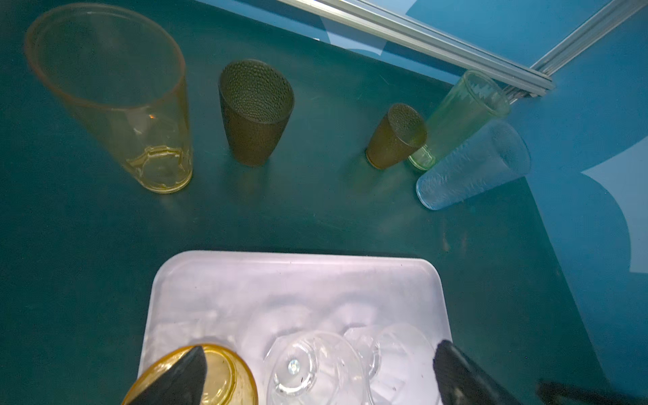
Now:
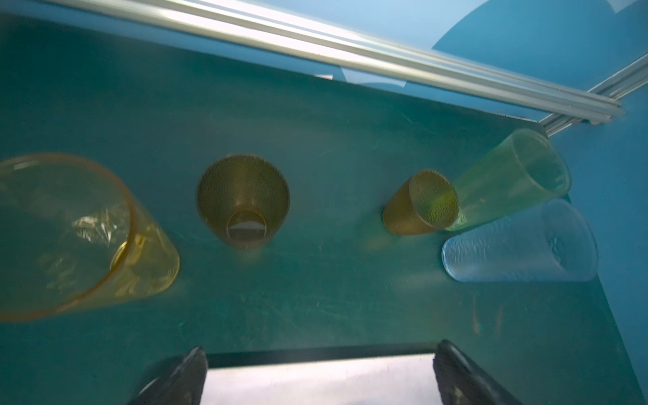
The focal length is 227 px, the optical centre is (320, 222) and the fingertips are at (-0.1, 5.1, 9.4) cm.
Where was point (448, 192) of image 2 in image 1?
[420, 125]
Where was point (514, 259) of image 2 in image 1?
[471, 167]
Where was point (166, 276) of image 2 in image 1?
[177, 181]
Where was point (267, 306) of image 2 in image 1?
[272, 213]
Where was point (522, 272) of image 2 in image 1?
[478, 180]
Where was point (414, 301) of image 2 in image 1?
[395, 223]
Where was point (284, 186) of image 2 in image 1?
[290, 92]
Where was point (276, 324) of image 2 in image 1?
[279, 227]
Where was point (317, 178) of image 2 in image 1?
[311, 118]
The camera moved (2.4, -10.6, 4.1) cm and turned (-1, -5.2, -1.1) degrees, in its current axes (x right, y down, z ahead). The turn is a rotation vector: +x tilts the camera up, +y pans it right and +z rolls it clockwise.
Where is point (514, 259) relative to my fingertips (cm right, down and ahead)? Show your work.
Same point in image 1: (471, 167)
Lens distortion: small, but non-square pixels can throw off triangulation
Estimated depth ≈ 24.3 cm
Right of the camera ≈ 20.9 cm
Down from the camera ≈ 3.6 cm
From the fingertips = (right, down, depth) - fingertips = (20.9, 3.6, 24.3) - (-0.1, 5.1, 9.4) = (21.0, -1.5, 14.9) cm
Is that point where the fingertips would close? no
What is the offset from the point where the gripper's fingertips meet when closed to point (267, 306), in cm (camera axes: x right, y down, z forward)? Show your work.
Same point in image 1: (272, 213)
Lens distortion: small, but non-square pixels can throw off triangulation
Estimated depth ≈ 25.8 cm
Right of the camera ≈ -6.0 cm
Down from the camera ≈ 8.9 cm
From the fingertips = (right, down, depth) - fingertips = (-6.0, 8.9, 25.8) - (-0.1, 5.1, 9.4) = (-5.9, 3.8, 16.4) cm
Is that point where the fingertips would close? no
